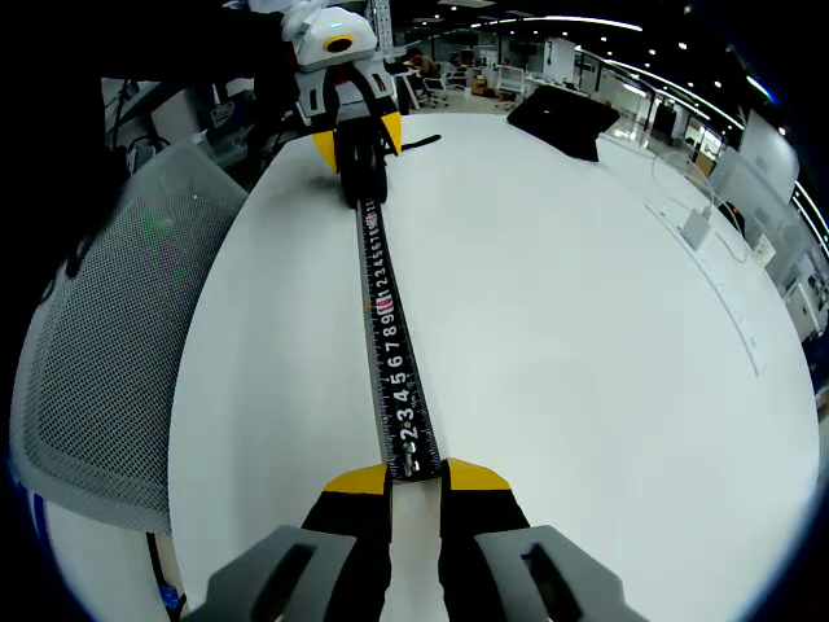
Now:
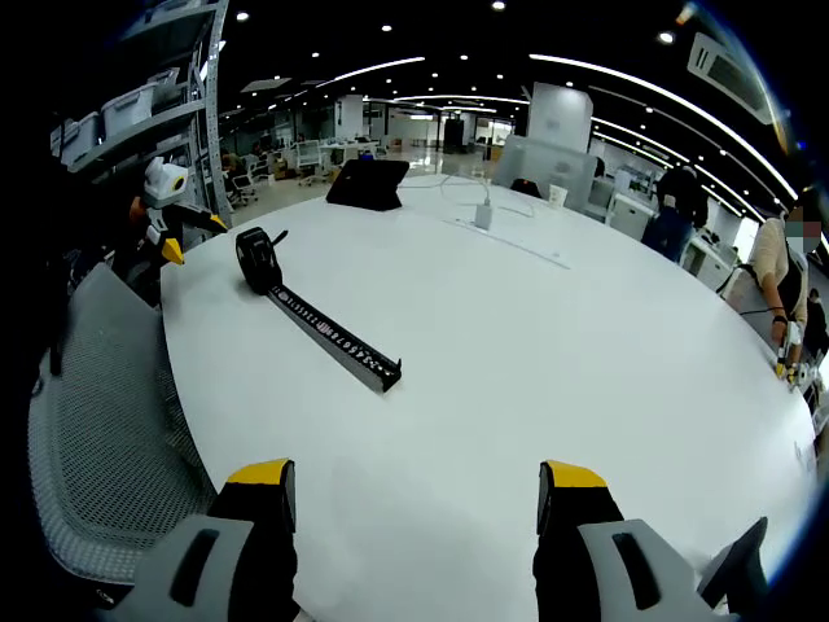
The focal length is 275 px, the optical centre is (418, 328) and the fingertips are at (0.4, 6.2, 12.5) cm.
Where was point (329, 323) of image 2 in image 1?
[392, 285]
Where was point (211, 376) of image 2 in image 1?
[233, 302]
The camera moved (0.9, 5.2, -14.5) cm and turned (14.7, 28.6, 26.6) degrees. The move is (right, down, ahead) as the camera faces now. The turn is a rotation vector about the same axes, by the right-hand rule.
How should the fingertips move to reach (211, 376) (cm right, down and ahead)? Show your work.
Same point in image 1: (233, 302)
Lens distortion: significant, but it mostly cancels in the depth
Corrected for the turn = (233, 302) rotated by (-14.7, -28.6, -26.6) degrees = (-98, 599)
Shift in x = -98 - 211 = -309 px
Pixels from centre = -98 - 418 = -516 px
Depth = (focal length * move right - pixels from centre * move ahead) / shift = (275 * 0.9 - (-516) * (-14.5)) / (-309) = (247.5 - 7482) / (-309) = -7234.5 / (-309) = 23.4 cm
Right of the camera ~ -22.5 cm
Down from the camera ~ 5.2 cm
Offset = (right, down, depth) - fingertips = (-22.5, 5.2, 23.4) - (0.4, 6.2, 12.5) = (-22.9, -1.0, 10.9) cm
Between the fingers? no
